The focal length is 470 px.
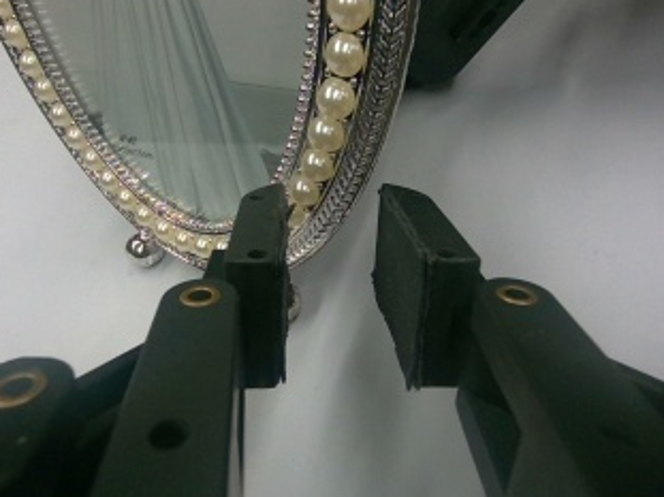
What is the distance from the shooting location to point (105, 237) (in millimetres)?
171

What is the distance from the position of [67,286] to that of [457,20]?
0.159 m

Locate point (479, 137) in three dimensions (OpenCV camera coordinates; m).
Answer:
(0.049, -0.037, 0.158)

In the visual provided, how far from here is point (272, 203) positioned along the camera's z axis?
0.094 meters

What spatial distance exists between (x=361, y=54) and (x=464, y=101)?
0.098 metres

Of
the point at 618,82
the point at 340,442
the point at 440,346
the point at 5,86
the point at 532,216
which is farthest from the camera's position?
the point at 5,86

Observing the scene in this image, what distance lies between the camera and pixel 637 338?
0.374 ft

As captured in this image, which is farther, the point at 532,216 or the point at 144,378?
the point at 532,216

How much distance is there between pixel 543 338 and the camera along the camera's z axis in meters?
0.064

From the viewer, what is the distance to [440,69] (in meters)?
0.157

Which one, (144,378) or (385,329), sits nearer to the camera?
(144,378)

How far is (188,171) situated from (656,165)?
13.3 cm

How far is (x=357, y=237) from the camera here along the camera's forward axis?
14.7 centimetres

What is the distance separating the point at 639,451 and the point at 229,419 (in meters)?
0.043

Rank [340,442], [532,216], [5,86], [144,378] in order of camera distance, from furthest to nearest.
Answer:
[5,86], [532,216], [340,442], [144,378]

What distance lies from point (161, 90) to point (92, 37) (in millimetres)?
27

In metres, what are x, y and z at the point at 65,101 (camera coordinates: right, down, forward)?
(-0.080, -0.044, 0.133)

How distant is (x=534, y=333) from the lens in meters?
0.065

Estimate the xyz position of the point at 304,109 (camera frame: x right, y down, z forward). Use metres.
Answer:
(-0.006, -0.028, 0.094)

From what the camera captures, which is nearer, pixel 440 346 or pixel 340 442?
pixel 440 346

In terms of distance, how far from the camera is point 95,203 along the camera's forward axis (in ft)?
0.599

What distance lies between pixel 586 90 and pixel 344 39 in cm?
11.4

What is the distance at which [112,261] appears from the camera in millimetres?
164
